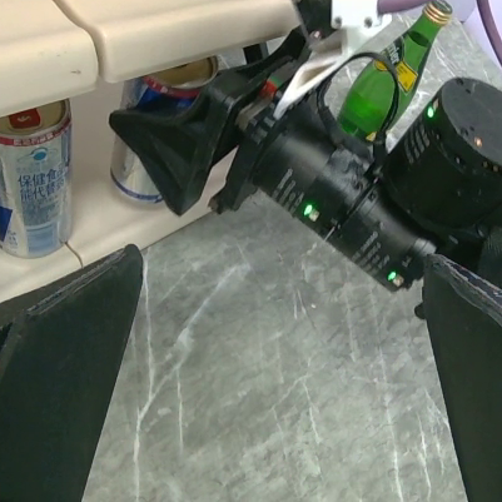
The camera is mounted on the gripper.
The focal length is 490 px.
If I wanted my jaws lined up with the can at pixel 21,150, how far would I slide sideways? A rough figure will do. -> Roughly 6 inches left for the can at pixel 21,150.
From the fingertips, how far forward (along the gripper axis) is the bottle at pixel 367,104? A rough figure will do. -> 14 inches along the approach axis.
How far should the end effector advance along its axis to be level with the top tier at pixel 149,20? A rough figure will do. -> 5 inches forward.
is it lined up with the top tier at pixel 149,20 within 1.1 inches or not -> Nope.
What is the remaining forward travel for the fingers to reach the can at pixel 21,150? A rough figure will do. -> Something like 4 inches.
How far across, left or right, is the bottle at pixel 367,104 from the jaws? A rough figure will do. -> Looks like 3 inches right.
